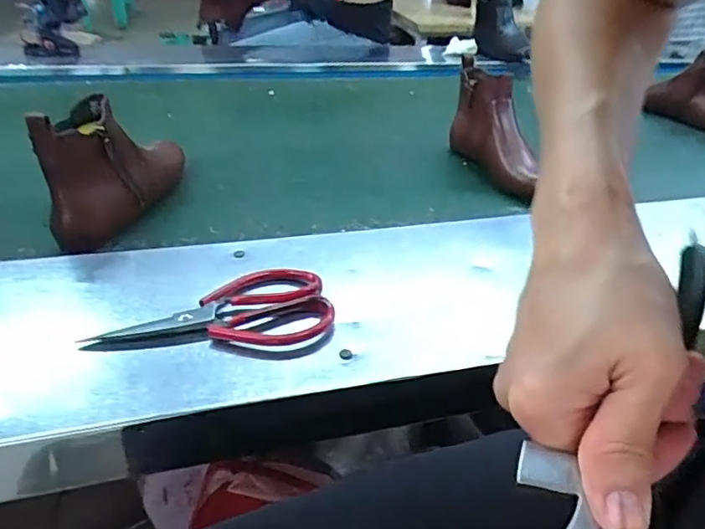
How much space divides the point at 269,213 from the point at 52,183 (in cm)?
23.5

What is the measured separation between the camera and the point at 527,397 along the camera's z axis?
0.207m

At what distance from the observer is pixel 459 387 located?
45.4 centimetres

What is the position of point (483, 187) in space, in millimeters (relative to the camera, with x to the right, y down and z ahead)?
(190, -111, 813)

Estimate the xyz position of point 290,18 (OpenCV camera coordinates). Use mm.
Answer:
(-174, -687, 1565)

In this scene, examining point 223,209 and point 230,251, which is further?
point 223,209

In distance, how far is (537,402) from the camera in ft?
0.669

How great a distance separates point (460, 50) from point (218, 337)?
3.925ft

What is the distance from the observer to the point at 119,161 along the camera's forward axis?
0.614 metres

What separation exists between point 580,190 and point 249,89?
41.01 inches

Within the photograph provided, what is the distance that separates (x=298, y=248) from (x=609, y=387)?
420mm

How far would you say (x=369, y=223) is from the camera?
2.278 ft

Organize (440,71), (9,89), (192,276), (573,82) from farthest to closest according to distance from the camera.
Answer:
(440,71) > (9,89) > (192,276) > (573,82)

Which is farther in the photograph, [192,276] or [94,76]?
[94,76]

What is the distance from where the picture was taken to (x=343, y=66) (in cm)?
131.5

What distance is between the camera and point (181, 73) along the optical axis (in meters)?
1.193

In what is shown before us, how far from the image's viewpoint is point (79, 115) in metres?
0.613

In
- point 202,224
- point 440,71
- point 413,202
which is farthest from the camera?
point 440,71

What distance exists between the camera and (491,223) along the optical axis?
0.654m

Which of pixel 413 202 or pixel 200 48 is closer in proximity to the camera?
pixel 413 202

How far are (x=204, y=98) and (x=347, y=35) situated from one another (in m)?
0.559

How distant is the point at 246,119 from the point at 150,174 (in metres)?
0.381

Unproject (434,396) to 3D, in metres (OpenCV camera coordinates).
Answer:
(0.066, 0.107, 0.453)
